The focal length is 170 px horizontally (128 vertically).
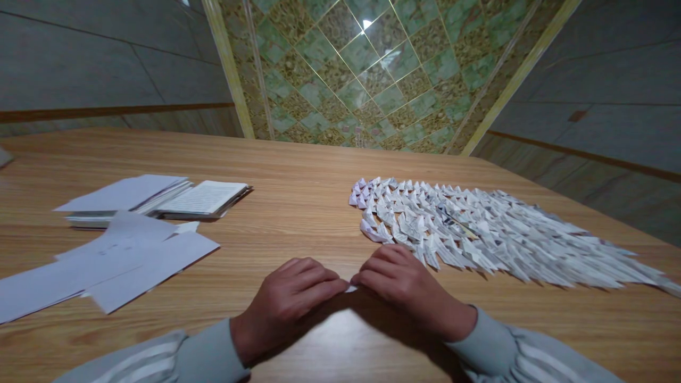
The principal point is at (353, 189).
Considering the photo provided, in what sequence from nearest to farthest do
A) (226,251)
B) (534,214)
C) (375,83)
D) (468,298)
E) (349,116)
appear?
(468,298) → (226,251) → (534,214) → (375,83) → (349,116)

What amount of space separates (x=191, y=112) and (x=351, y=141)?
162.1cm

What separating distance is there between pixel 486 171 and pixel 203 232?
1.115m

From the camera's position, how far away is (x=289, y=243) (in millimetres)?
334

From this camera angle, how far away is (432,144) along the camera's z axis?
2.342 m

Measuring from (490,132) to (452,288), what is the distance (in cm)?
277.7

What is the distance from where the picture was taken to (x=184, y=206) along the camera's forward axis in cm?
35.5

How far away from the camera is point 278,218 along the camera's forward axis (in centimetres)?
39.6

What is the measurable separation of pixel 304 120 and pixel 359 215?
7.162ft

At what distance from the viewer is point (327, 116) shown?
6.618 ft

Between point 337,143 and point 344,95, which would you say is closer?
point 344,95

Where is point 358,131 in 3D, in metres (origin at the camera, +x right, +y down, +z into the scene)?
(0.061, -1.003, 2.192)

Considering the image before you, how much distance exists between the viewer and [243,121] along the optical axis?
210.4 centimetres

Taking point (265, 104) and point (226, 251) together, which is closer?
point (226, 251)

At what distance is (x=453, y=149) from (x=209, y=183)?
2795mm

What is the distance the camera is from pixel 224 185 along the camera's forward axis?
0.441m

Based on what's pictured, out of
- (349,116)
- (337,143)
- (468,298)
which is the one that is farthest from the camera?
(337,143)

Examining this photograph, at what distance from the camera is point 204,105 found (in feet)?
5.017

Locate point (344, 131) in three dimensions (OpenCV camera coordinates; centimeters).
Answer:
(-11.2, -99.2, 216.3)

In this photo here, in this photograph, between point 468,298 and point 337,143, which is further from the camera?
point 337,143

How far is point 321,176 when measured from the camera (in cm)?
62.2

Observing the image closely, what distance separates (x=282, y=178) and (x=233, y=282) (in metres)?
0.389

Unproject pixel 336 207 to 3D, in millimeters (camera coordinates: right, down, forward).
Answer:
(-47, 67, 459)
